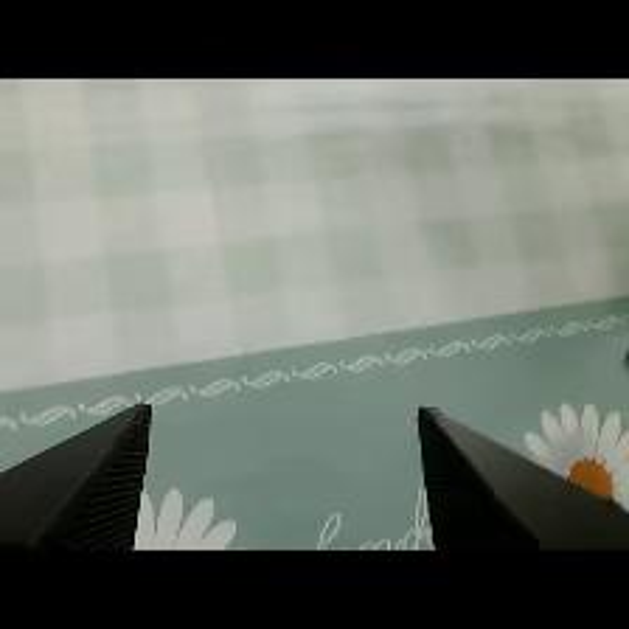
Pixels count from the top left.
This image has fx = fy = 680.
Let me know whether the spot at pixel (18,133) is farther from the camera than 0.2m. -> yes
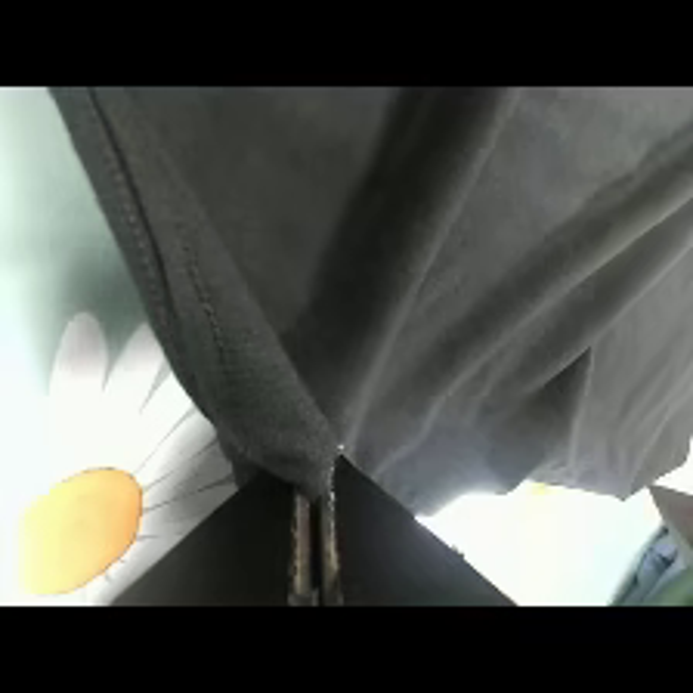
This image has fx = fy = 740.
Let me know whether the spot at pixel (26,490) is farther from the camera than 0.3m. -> no
